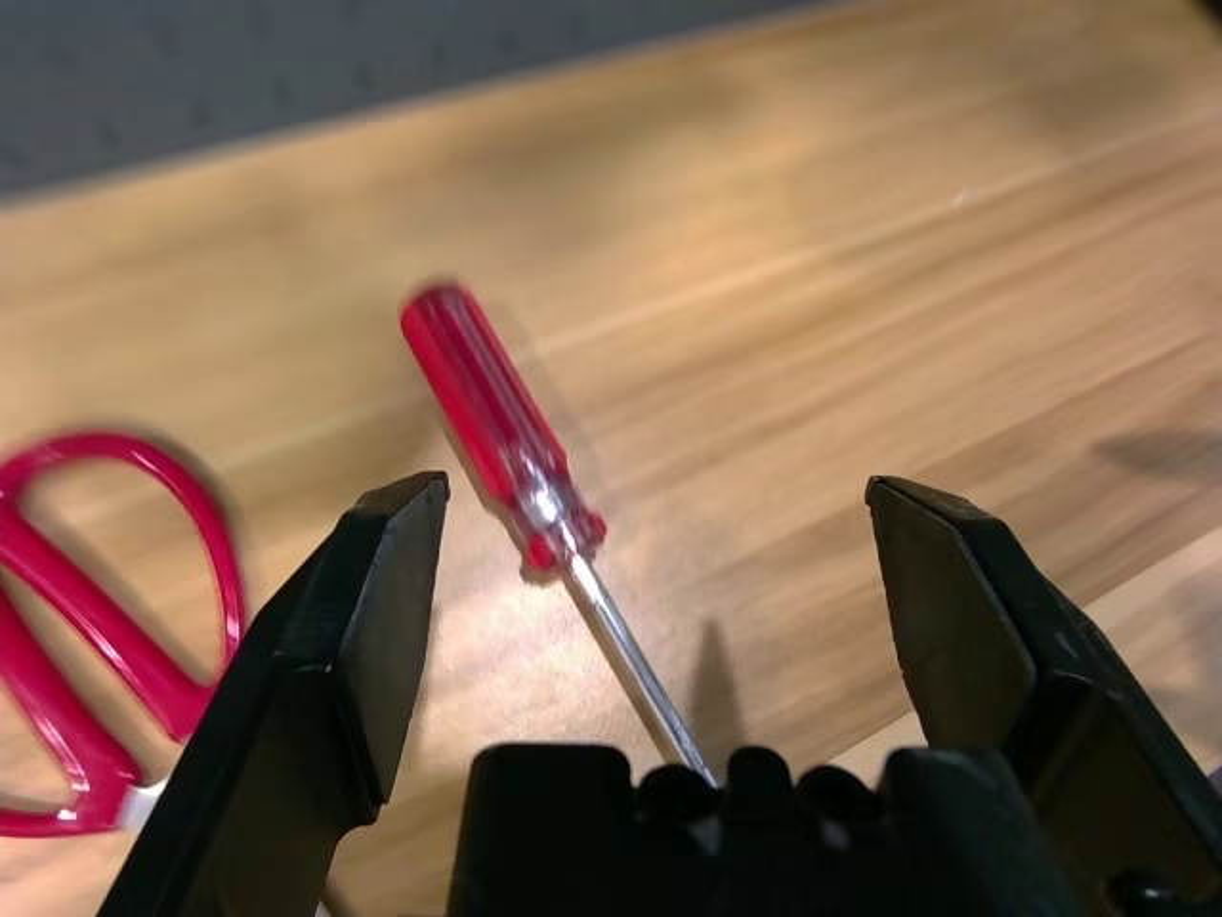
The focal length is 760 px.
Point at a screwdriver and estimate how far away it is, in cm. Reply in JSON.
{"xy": [485, 411], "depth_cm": 19.8}
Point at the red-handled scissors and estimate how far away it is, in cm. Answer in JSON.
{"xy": [115, 629], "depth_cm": 18.0}
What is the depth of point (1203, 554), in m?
0.229
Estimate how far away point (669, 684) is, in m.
0.196
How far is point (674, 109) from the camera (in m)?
0.262
